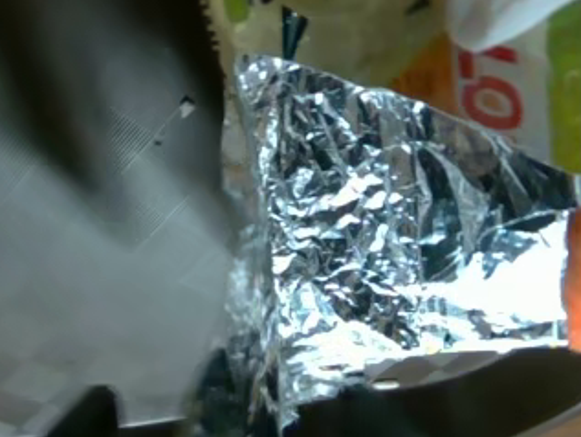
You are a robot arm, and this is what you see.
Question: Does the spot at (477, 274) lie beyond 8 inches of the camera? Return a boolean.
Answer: False

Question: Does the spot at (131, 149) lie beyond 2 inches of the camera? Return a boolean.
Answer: True

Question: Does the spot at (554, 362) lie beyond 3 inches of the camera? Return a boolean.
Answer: True

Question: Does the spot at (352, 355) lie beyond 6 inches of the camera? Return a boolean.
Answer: False

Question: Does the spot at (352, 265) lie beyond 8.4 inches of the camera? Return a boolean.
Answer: False

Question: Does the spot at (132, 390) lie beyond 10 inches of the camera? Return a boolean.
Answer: False

